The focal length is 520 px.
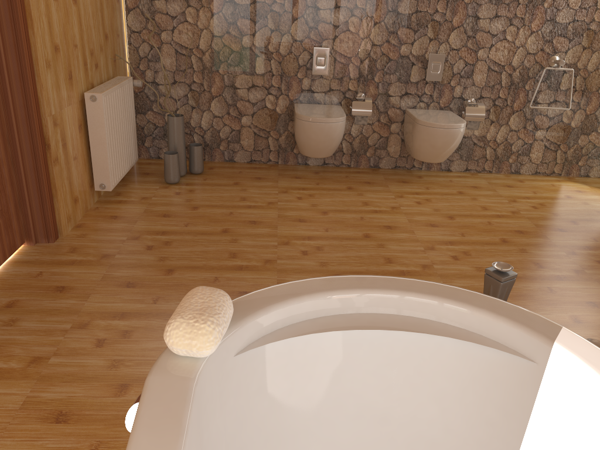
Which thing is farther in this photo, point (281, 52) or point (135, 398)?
point (281, 52)

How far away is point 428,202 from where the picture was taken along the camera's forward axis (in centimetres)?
365

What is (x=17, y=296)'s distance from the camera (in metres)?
2.29

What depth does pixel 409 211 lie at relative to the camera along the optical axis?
3470 mm

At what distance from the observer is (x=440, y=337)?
45.2 inches

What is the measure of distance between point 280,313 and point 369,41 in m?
3.26

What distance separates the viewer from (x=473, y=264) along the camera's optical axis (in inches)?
111

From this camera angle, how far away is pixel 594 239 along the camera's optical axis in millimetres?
3209

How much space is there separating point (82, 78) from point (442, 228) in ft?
7.68

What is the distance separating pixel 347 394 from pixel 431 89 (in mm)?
3324

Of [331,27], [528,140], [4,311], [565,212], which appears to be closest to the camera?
[4,311]

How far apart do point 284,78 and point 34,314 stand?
255cm

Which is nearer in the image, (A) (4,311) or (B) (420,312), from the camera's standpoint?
(B) (420,312)

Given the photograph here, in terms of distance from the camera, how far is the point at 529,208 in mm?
3656

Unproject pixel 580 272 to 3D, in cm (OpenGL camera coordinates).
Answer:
(151, -26, -279)

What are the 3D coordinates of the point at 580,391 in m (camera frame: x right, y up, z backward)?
(0.51, -0.30, -0.95)

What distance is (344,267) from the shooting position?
2.70m

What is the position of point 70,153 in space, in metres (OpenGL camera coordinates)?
(-1.28, 0.40, -2.88)

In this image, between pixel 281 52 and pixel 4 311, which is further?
pixel 281 52

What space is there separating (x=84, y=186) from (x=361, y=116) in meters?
2.06

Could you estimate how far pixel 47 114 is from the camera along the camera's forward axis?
8.46ft

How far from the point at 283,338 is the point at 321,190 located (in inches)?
109

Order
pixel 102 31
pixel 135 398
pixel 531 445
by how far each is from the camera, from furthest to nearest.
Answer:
pixel 102 31 > pixel 135 398 > pixel 531 445
